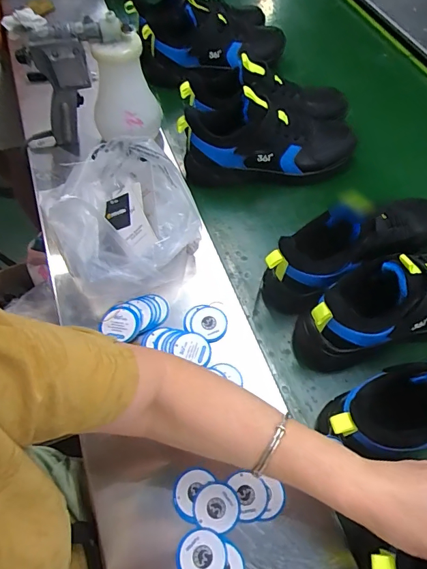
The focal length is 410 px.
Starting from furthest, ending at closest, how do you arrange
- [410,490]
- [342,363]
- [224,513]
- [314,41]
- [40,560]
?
[314,41]
[342,363]
[224,513]
[410,490]
[40,560]

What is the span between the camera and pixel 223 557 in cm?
40.3

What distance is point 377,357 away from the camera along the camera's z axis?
1.746 ft

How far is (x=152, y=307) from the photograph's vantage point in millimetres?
542

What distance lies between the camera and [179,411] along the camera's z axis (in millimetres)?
368

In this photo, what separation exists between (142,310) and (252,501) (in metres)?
0.258

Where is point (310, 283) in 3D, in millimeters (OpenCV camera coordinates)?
(123, -1, 528)

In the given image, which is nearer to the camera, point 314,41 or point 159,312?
point 159,312

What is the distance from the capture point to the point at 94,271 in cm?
51.7

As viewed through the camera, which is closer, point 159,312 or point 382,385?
point 382,385

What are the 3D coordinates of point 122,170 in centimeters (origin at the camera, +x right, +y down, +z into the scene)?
(-12.9, -16.2, 58.8)

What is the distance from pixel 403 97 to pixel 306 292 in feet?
1.777

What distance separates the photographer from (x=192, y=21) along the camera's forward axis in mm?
732

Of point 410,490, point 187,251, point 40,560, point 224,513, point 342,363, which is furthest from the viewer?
point 187,251

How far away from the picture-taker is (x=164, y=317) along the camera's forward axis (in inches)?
21.25

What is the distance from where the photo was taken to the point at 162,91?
792 mm

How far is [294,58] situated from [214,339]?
2.265 feet

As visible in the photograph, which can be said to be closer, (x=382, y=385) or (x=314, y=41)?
(x=382, y=385)

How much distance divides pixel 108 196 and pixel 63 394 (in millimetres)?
365

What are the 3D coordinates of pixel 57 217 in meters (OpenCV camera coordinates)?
(-0.199, -0.085, 0.529)

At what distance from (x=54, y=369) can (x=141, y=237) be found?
0.302m

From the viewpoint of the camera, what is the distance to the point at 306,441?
0.363m

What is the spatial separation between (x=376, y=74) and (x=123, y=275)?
0.721m
